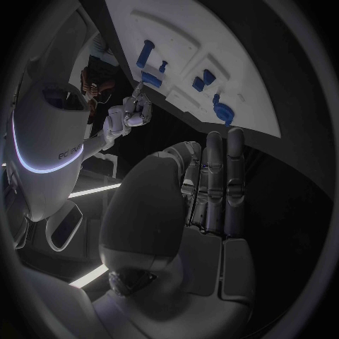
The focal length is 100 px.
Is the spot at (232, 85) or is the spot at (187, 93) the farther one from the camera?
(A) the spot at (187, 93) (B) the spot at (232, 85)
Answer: A
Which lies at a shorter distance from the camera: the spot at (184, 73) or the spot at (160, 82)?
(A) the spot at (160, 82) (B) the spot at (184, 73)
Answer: B
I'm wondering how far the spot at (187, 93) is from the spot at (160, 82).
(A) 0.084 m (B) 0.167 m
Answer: A
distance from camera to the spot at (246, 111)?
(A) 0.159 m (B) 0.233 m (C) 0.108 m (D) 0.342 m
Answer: A
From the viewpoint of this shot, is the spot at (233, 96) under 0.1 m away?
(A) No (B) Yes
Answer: A
